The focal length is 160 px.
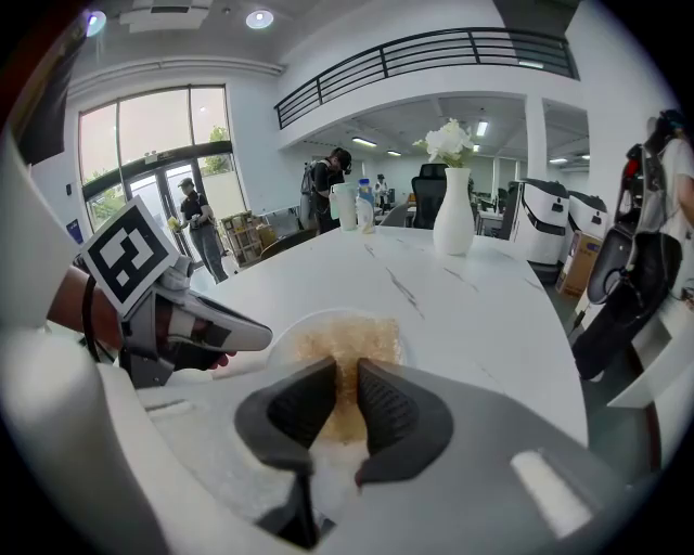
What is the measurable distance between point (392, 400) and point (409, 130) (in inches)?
214.79

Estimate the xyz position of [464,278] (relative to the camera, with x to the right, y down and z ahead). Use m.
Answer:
(0.225, 0.001, 0.281)

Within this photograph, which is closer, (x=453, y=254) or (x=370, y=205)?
(x=453, y=254)

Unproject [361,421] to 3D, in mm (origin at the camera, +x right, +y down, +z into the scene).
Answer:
(9, 111, 102)

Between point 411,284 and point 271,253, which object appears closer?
point 411,284

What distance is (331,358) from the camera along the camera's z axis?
0.335 ft

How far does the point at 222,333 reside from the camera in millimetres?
124

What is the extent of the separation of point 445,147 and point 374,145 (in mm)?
5914

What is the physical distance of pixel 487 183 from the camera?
389.9cm

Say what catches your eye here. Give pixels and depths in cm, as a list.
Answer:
- plate [285,338]: 20.3 cm

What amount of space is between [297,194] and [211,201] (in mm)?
2283

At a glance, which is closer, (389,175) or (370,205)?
(370,205)

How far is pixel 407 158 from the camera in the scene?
471.7 centimetres

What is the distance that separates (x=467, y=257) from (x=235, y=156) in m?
4.875

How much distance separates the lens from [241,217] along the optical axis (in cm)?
255.1

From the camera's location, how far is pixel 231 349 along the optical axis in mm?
134

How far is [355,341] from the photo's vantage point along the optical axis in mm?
107

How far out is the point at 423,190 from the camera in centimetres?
163.2
